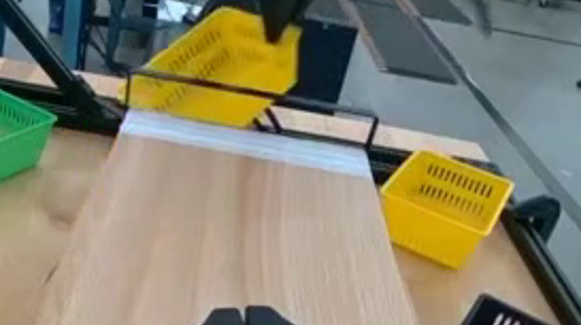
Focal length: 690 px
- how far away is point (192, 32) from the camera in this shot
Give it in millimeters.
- approximately 793mm
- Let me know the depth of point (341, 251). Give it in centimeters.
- approximately 44.4cm
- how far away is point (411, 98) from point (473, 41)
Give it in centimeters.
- approximately 157.7cm
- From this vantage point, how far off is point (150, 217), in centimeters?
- approximately 42.4cm
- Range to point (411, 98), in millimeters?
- approximately 3729mm
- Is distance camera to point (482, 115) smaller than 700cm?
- yes
